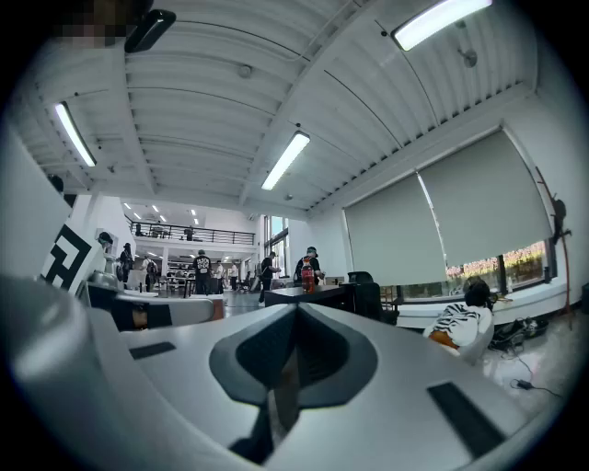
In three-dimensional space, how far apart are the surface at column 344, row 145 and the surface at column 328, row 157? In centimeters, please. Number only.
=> 33
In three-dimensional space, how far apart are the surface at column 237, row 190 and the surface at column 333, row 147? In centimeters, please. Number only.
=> 202
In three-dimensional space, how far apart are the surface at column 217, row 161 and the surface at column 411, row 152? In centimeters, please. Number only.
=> 310
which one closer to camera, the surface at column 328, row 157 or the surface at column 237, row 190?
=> surface at column 328, row 157
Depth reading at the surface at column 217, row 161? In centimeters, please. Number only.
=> 186
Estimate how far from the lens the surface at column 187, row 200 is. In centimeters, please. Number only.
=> 237
